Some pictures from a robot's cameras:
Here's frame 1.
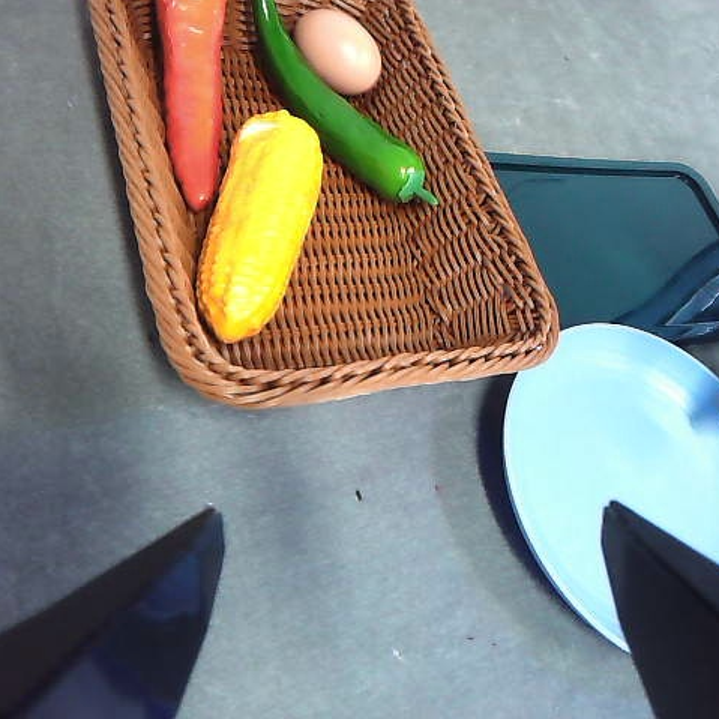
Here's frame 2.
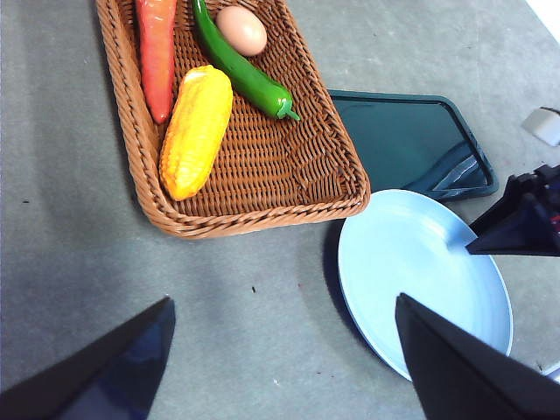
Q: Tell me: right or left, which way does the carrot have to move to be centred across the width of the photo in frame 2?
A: right
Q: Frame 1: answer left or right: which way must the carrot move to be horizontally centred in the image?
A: right
